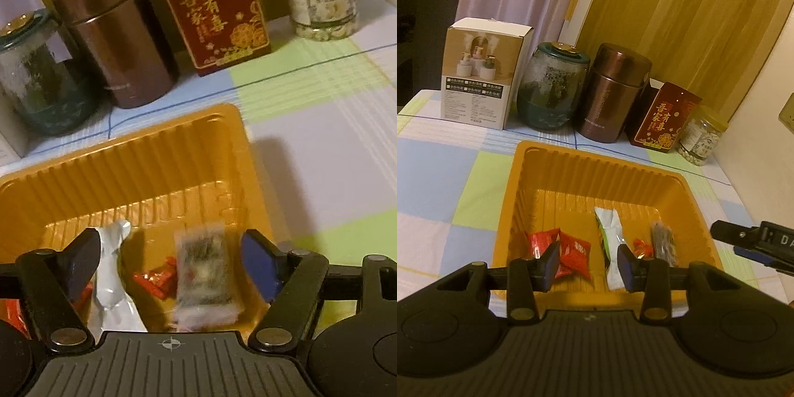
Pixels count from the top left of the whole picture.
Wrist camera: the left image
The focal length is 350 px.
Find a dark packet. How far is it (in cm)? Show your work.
Position in the image: (204, 273)
Edge pixels: (177, 283), (233, 271)
Size in pixels = sqrt((233 - 177)^2 + (283 - 271)^2) = 57 px
True size ≈ 4.1 cm
Distance from the camera = focal length * true size / size in pixels = 350 * 4.1 / 57 = 25.2 cm
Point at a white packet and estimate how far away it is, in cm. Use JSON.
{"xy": [111, 273], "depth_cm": 26.6}
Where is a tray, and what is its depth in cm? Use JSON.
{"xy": [125, 184], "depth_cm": 33.6}
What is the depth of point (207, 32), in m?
0.415
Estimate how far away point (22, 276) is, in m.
0.079
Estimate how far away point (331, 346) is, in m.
0.052
